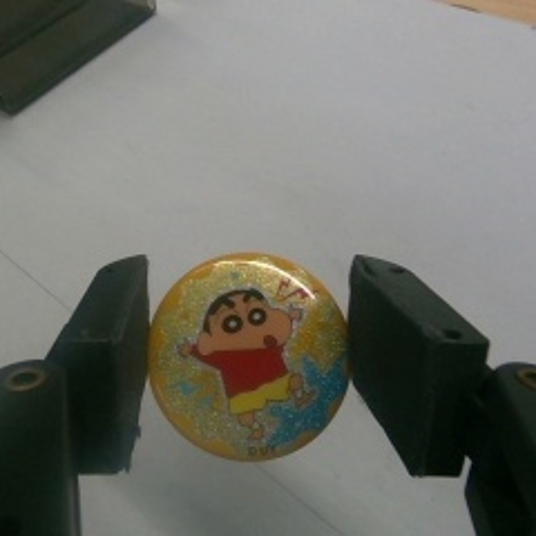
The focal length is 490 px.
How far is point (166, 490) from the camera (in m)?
0.17
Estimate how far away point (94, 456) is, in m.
0.07
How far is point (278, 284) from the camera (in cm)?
9.0
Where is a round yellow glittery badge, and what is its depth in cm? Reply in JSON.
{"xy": [249, 374], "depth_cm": 8.8}
